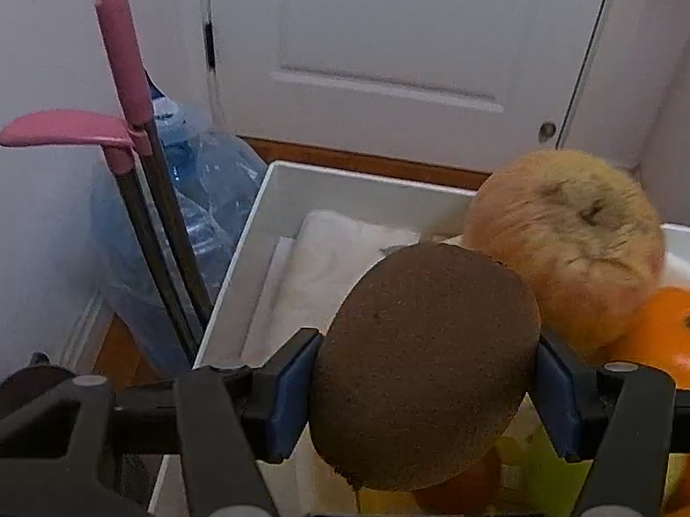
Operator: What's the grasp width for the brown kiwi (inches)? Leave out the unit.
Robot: 1.8
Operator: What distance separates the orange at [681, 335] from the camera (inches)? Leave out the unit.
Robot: 8.4
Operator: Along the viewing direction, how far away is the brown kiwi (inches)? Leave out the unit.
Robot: 4.9
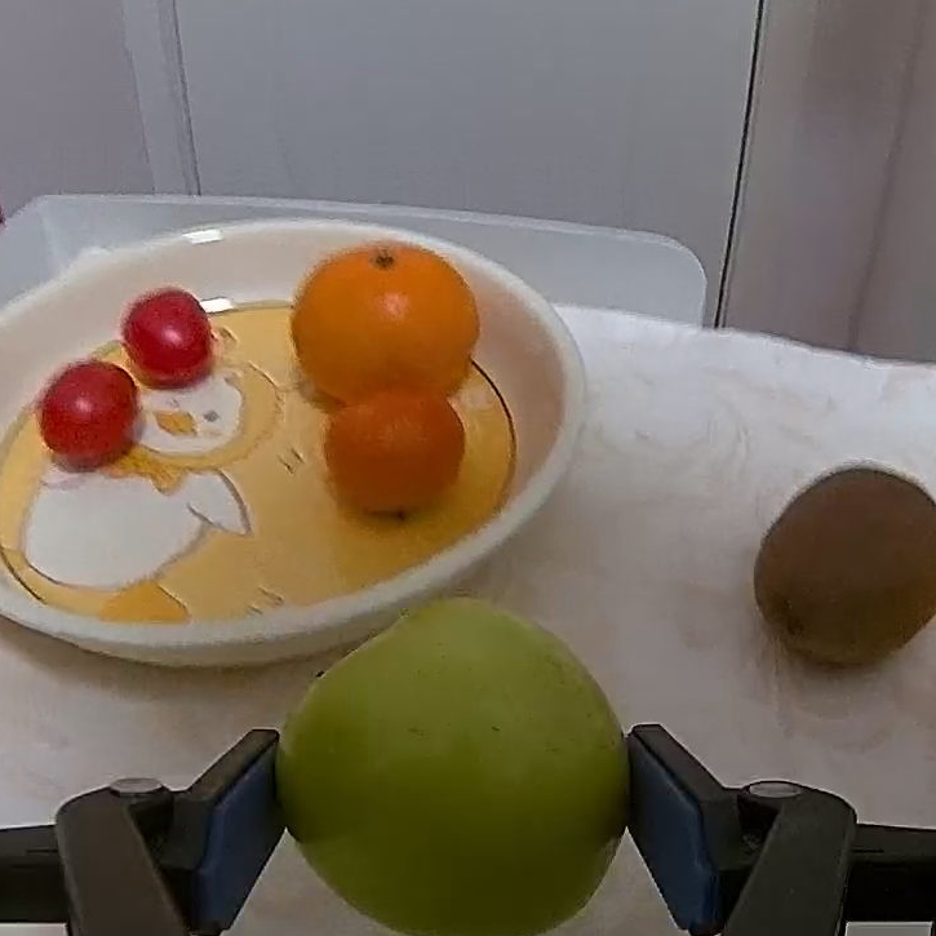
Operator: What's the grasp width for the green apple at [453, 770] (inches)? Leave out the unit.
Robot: 1.8
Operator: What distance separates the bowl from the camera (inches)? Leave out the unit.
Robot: 11.6
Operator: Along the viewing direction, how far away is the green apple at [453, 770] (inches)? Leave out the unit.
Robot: 4.8
